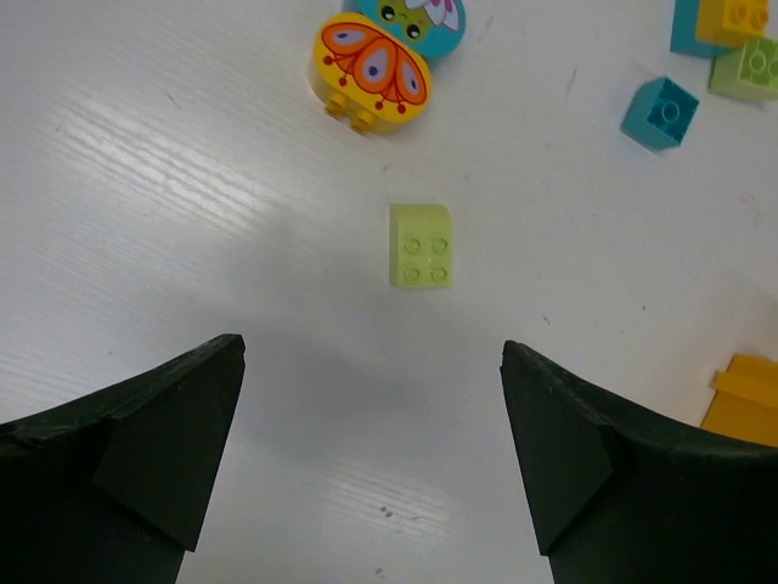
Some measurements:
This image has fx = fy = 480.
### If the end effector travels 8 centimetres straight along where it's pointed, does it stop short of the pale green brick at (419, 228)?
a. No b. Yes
b.

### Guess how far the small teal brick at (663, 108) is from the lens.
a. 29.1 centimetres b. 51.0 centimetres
a.

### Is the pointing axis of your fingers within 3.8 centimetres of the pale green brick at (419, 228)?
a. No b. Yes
a.

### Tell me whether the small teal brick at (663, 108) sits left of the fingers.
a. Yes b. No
b.

